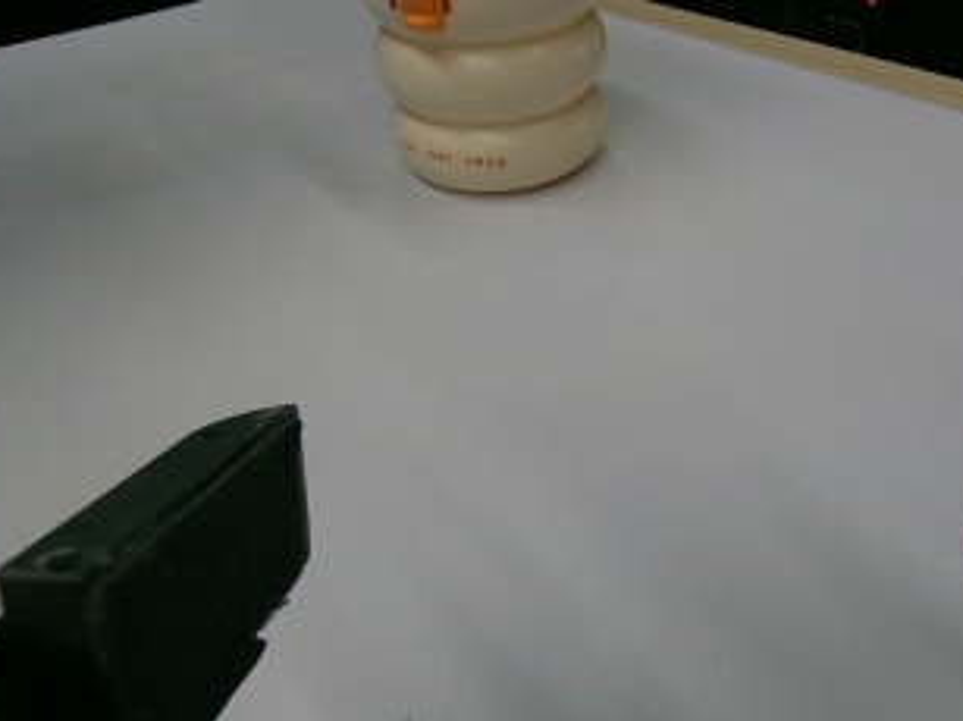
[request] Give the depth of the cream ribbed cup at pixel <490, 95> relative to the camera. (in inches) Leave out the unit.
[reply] 10.8
